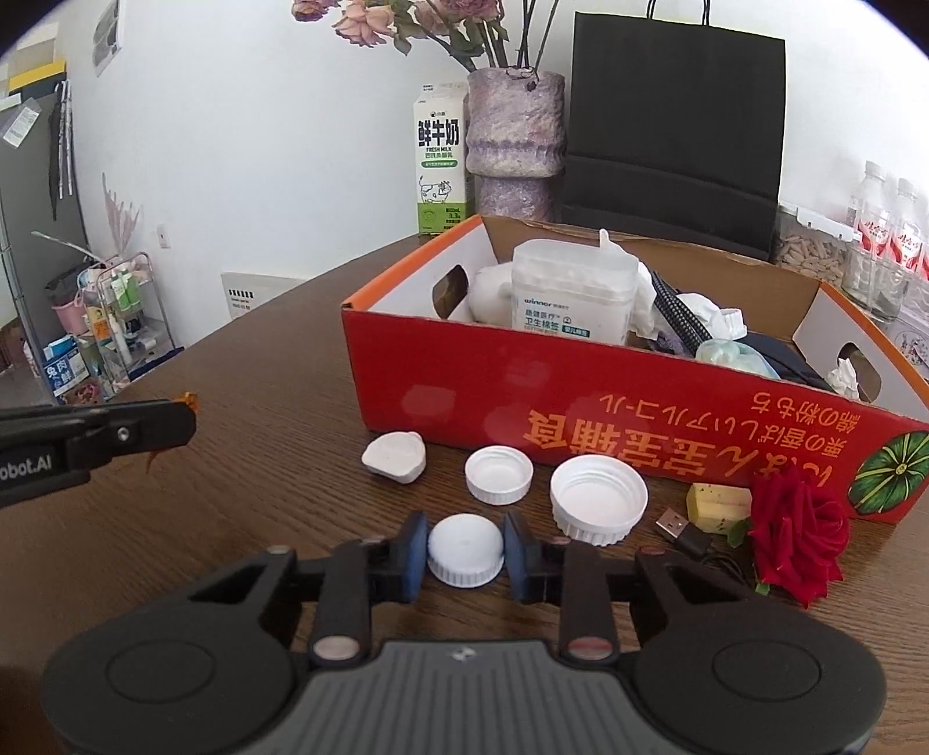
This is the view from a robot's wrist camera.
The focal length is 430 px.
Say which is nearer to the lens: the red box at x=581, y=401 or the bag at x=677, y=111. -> the red box
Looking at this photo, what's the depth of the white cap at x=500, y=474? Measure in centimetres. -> The white cap at x=500, y=474 sits about 19.1 cm away.
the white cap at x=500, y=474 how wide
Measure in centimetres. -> 3.0 cm wide.
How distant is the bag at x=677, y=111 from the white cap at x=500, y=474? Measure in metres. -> The distance is about 0.452 m.
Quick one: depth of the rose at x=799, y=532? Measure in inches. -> That's 4.9 in.
